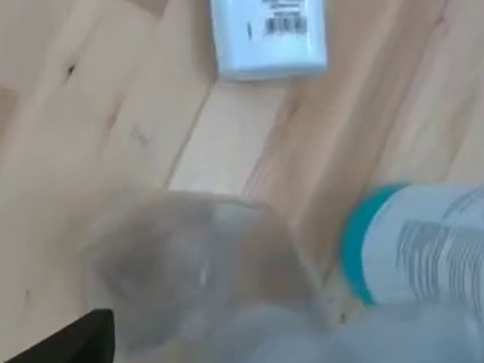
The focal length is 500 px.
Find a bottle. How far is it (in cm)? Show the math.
Pixel: (268, 0)
Edge pixels: (213, 26), (323, 19)
Span in the image = √((323 - 213)² + (26 - 19)²) = 110 px
Real span ≈ 6.2 cm
Depth = focal length · real span / span in the image = 500 · 6.2 / 110 = 28.2 cm
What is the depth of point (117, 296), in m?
0.285
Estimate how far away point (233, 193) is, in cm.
30.9
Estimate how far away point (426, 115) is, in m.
0.335
